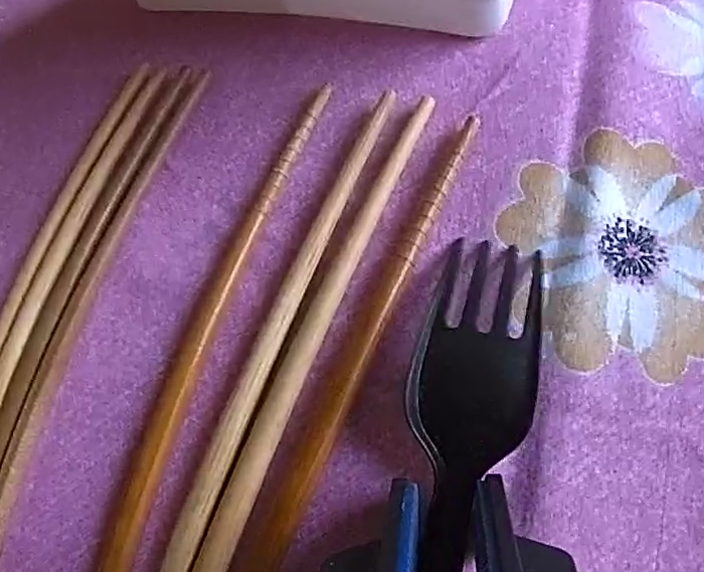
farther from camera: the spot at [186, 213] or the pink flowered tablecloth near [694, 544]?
The spot at [186, 213].
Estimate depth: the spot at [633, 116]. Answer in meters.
0.15 meters.
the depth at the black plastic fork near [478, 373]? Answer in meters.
0.13 meters.
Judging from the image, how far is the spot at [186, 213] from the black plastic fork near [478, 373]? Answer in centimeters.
9 centimeters.
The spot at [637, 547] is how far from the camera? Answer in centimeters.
11 centimeters.
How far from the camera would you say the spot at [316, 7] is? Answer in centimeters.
17 centimeters.
